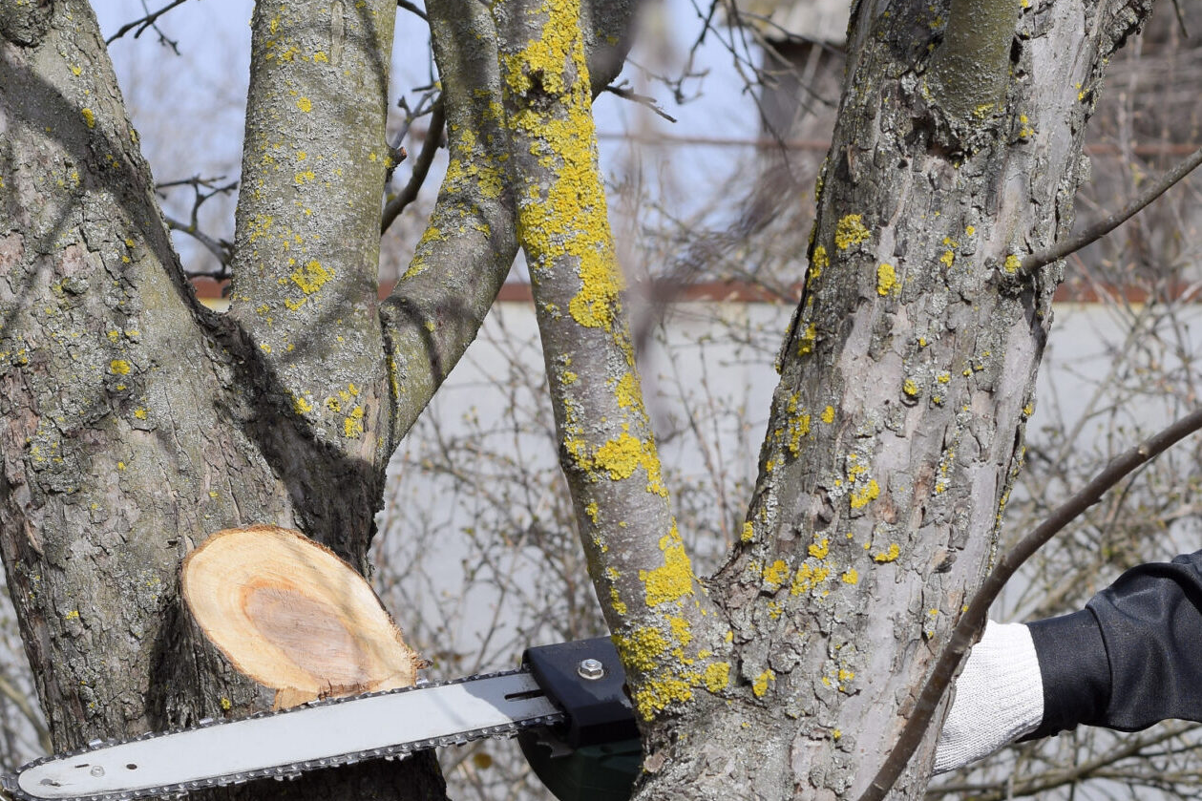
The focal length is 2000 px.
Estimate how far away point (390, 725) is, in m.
1.198
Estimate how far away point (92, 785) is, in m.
1.179
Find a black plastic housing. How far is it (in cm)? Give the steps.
Pixel: (581, 692)
Edges: (551, 644), (623, 740)
Apparent span = sqrt((623 - 551)^2 + (740 - 644)^2) = 120 px
Real span ≈ 7.6 cm
Distance from the camera = focal length * real span / apparent span = 2000 * 7.6 / 120 = 126.7 cm
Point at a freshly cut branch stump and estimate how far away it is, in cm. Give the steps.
Pixel: (293, 617)
Edges: (190, 555), (408, 684)
Apparent span = sqrt((408 - 190)^2 + (684 - 555)^2) = 253 px
Real span ≈ 15.7 cm
Distance from the camera = focal length * real span / apparent span = 2000 * 15.7 / 253 = 124.1 cm
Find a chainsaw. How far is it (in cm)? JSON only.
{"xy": [373, 726], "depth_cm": 119.3}
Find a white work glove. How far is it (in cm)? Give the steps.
Pixel: (992, 698)
Edges: (956, 769), (1025, 626)
Apparent span = sqrt((1025 - 956)^2 + (769 - 626)^2) = 159 px
Real span ≈ 10.5 cm
Distance from the camera = focal length * real span / apparent span = 2000 * 10.5 / 159 = 132.1 cm
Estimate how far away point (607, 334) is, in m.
1.089
